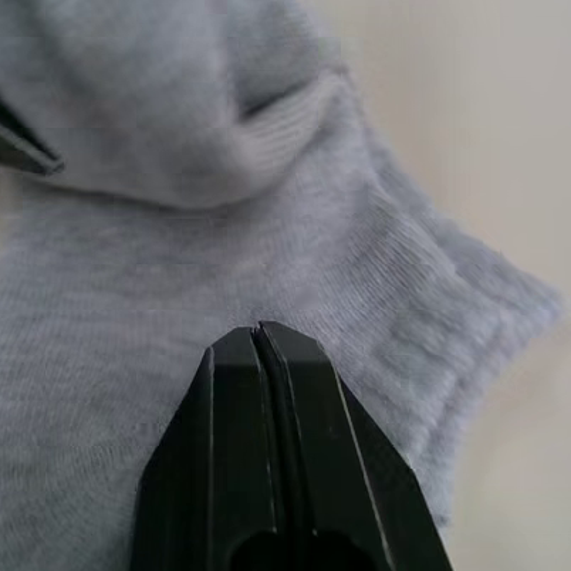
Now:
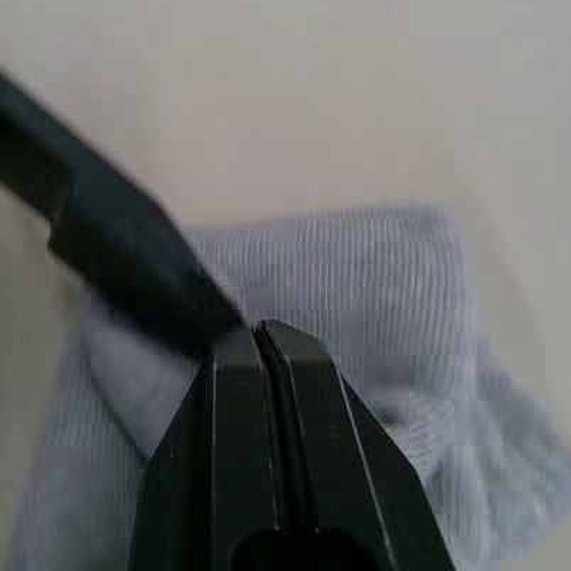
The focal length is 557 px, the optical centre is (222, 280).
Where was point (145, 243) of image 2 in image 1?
moved
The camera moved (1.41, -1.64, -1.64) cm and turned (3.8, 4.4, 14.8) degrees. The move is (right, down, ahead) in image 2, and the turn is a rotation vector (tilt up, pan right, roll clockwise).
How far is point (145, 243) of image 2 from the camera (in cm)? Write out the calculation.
Same point in image 1: it moved, so can't triangulate
Estimated depth ≈ 10.8 cm
